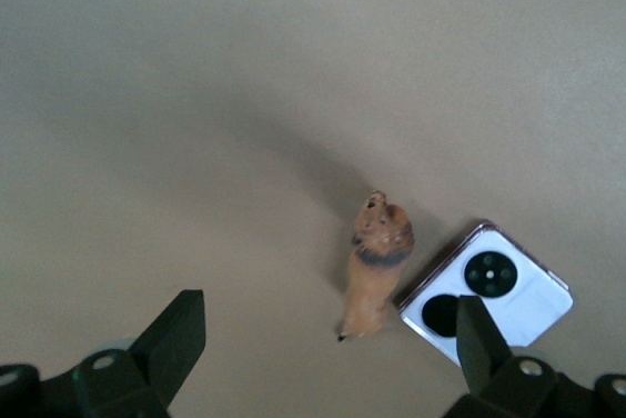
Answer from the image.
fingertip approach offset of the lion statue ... 5.9 cm
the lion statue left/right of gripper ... right
